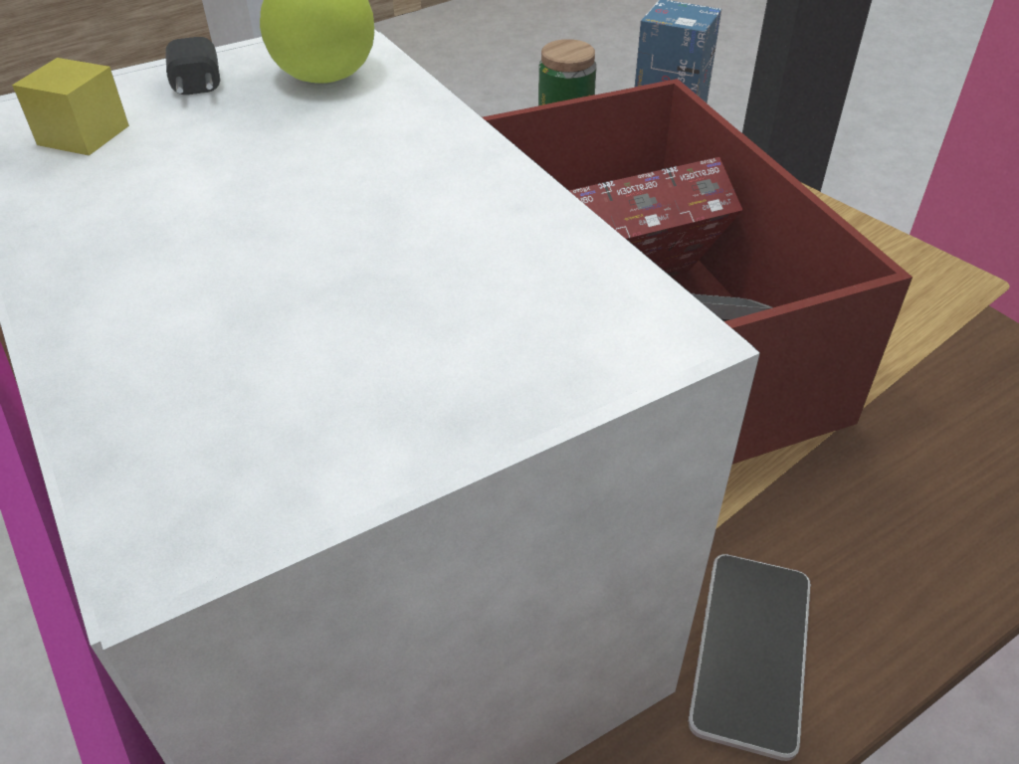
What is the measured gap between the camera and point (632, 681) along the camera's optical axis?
591 mm

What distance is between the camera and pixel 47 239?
491 millimetres

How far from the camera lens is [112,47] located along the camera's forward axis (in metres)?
3.218

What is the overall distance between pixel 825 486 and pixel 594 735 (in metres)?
0.311

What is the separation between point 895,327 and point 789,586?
0.366 m

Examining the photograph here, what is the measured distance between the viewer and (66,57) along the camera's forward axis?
123.68 inches

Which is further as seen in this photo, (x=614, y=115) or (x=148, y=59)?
(x=148, y=59)

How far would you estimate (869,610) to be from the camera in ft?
2.274

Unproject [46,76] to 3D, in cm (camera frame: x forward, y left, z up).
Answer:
(54.6, 28.1, 18.5)

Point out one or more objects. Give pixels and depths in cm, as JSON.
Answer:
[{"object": "plug", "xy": [192, 66], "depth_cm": 59.8}, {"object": "phone", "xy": [752, 659], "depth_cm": 65.5}]

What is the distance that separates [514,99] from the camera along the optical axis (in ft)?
10.798

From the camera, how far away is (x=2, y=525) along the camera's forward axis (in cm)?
191.2

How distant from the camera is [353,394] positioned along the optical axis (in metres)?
0.402

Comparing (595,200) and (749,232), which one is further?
(749,232)

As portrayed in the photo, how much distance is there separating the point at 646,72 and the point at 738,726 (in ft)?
2.408

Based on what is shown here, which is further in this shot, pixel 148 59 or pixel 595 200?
pixel 148 59

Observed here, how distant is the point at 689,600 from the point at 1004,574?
1.065 ft

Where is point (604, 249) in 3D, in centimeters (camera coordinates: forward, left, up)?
(48.1, -5.1, 7.1)
